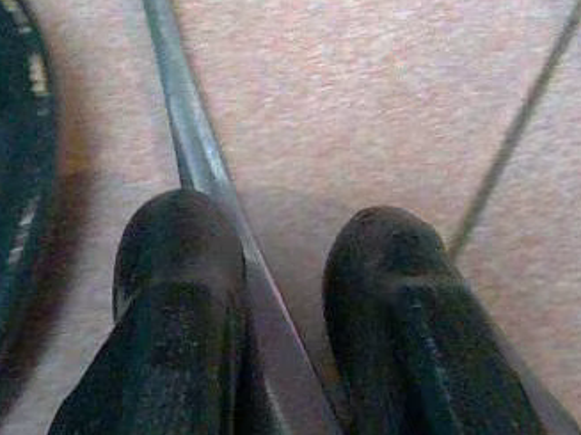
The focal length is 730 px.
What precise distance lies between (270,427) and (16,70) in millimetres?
73

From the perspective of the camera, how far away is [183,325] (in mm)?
69

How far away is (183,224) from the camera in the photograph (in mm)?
96

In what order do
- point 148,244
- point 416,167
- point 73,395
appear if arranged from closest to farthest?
point 73,395
point 148,244
point 416,167

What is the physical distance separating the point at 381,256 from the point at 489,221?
0.091ft

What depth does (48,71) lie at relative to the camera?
118 millimetres

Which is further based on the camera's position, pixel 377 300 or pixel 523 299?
pixel 523 299

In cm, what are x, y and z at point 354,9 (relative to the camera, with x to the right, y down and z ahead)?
(1.2, -3.9, 13.5)

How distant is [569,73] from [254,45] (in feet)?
0.181

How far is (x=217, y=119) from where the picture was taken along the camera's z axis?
0.405 feet

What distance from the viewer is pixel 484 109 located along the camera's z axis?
12.2cm

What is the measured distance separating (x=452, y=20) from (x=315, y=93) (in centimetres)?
3.0

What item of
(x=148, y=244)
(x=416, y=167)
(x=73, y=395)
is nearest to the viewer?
(x=73, y=395)

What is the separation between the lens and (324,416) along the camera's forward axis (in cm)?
9.3

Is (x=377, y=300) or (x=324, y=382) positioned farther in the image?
(x=324, y=382)

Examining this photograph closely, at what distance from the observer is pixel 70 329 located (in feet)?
0.342

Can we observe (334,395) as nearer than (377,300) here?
No

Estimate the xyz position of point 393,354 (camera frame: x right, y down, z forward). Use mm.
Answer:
(10, 13, 71)

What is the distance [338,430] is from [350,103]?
0.057m

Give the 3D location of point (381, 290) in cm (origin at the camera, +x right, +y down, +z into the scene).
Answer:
(1.0, 0.8, 8.1)

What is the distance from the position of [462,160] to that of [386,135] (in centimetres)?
1.3

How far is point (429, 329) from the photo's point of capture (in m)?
0.071

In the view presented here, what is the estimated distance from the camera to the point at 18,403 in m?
0.100
